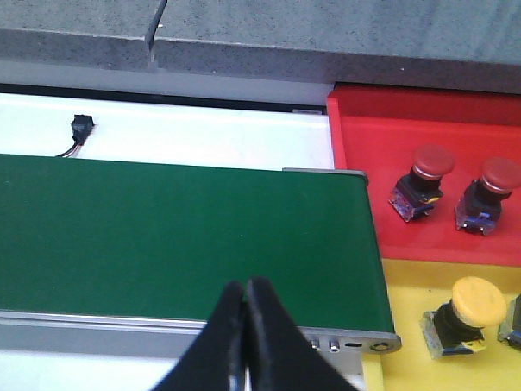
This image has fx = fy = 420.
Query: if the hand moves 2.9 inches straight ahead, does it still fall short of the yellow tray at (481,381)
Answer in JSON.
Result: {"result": true}
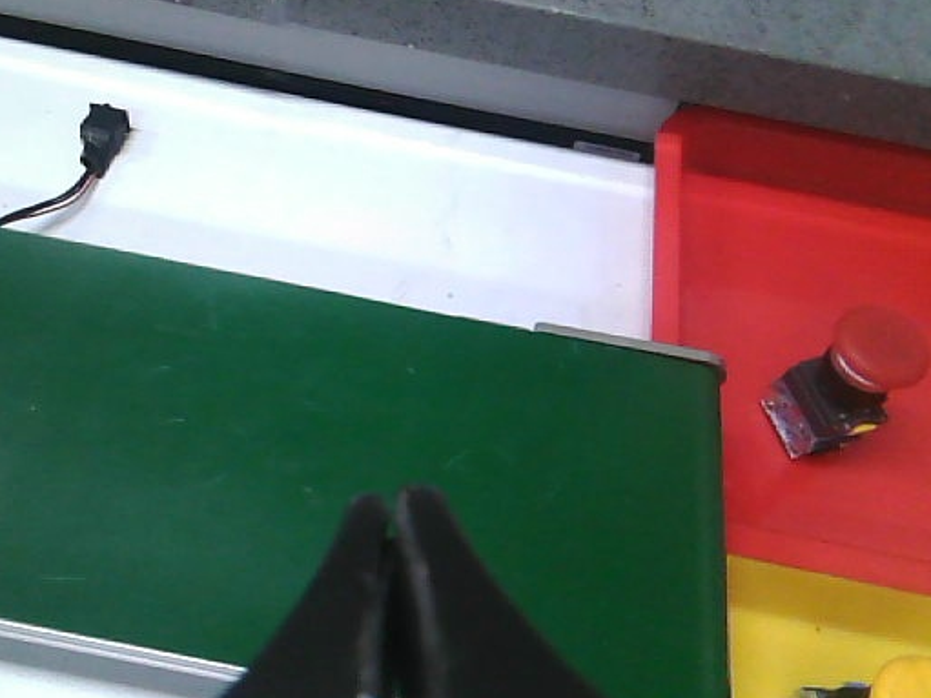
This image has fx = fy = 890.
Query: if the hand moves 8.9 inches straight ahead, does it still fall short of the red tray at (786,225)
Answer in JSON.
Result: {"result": true}
